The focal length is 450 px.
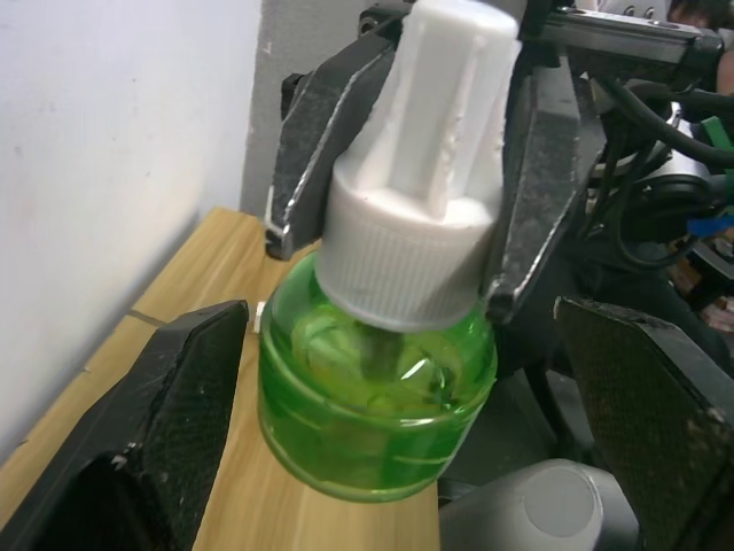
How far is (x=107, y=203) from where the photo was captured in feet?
1.134

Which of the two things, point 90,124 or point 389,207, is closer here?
point 389,207

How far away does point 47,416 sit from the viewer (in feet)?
1.027

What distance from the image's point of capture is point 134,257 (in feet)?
1.336

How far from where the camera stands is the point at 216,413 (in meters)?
0.079

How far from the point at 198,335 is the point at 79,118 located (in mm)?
296

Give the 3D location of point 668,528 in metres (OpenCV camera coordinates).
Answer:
(0.044, 0.037, 0.064)

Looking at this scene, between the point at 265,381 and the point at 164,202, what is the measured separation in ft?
1.342

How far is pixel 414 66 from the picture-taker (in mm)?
62

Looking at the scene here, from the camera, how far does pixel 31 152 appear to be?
259 millimetres

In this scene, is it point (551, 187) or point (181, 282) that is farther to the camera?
point (181, 282)

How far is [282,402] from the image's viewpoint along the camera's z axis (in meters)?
0.088

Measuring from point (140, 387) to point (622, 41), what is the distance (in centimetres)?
13.1

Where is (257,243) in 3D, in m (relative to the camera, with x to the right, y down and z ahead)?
(-0.132, -0.036, 0.545)

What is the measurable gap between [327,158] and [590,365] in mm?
61

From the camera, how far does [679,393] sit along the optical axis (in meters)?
0.064

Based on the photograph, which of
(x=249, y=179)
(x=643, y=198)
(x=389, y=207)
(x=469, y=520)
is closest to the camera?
(x=389, y=207)

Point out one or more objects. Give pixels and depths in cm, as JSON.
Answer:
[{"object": "liquid bottle", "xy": [367, 425], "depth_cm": 8.0}]
